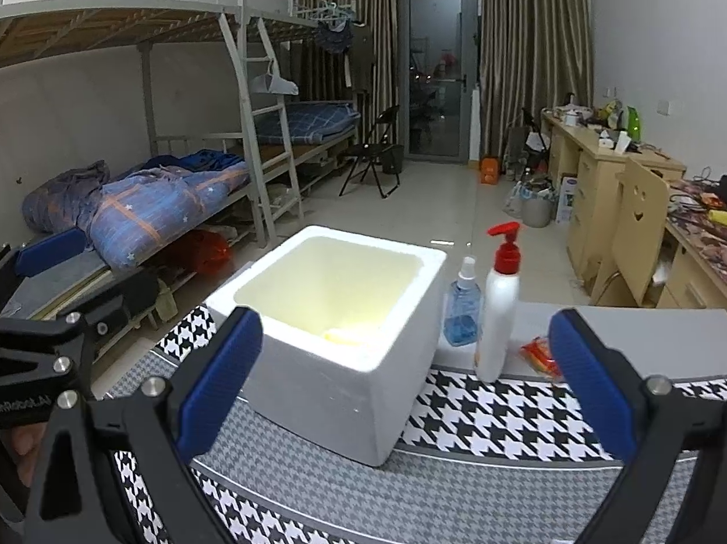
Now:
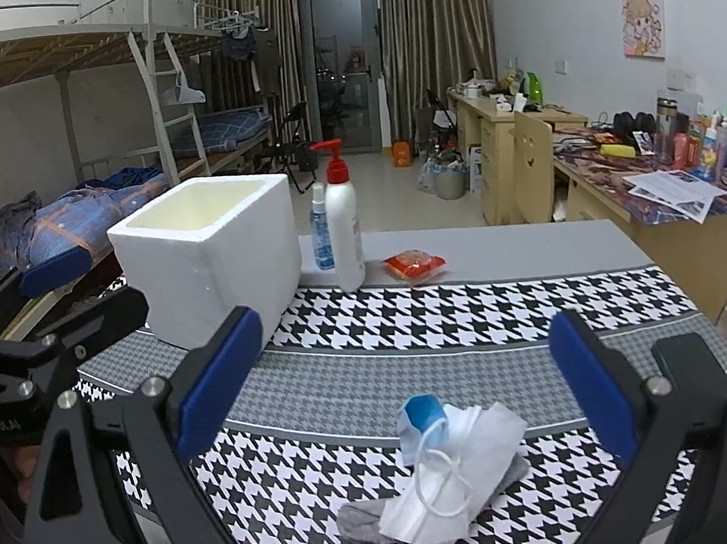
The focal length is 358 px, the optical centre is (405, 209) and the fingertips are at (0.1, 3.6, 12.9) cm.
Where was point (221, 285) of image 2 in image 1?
[375, 410]
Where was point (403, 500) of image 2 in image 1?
out of view
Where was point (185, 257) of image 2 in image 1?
[334, 377]
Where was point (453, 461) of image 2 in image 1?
out of view
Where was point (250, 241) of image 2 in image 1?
[406, 350]
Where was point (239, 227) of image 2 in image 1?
[401, 341]
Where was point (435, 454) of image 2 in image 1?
out of view
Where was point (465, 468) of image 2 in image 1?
out of view
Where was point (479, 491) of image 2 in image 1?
out of view
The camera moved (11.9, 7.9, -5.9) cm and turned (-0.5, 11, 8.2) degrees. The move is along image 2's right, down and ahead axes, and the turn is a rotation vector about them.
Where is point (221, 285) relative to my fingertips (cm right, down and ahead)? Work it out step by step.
Same point in image 1: (375, 410)
Lens distortion: too large to triangulate
Depth ≈ 28.0 cm
Right of the camera ≈ -16.2 cm
Down from the camera ≈ 6.7 cm
Offset = (right, down, depth) − fingertips = (-16.2, 6.7, 28.0) − (0.1, 3.6, 12.9) = (-16.3, 3.1, 15.1) cm
Would closing now pinch that exact spot? no
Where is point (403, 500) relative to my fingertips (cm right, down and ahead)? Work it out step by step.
Same point in image 1: out of view, so can't triangulate
Depth ≈ 16.6 cm
Right of the camera ≈ -0.1 cm
Down from the camera ≈ 18.0 cm
Offset = (right, down, depth) − fingertips = (-0.1, 18.0, 16.6) − (0.1, 3.6, 12.9) = (-0.2, 14.4, 3.7) cm
Would closing now pinch that exact spot? no
